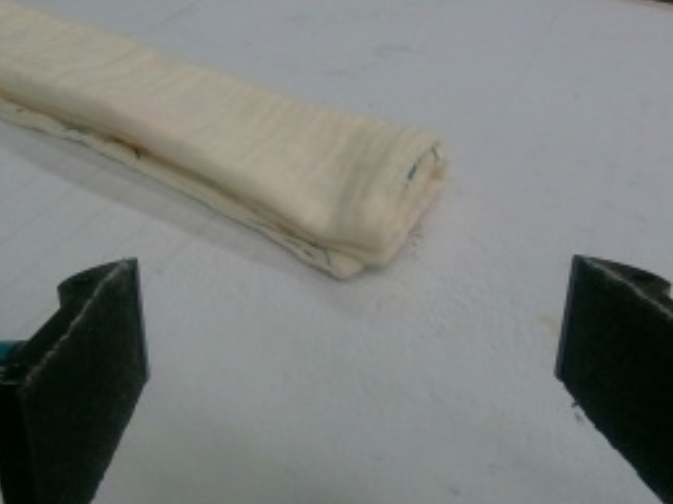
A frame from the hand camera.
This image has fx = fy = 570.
In the real scene, point x=643, y=22 and point x=661, y=481 are separated by 14.8 inches, point to point.
Measured in 3D, the distance from point x=133, y=206 to point x=422, y=497 is 5.9 inches.
The distance from the camera to point x=500, y=271 comes out to 8.1 inches.
The camera sees point x=661, y=481 at a depth of 3.1 inches.
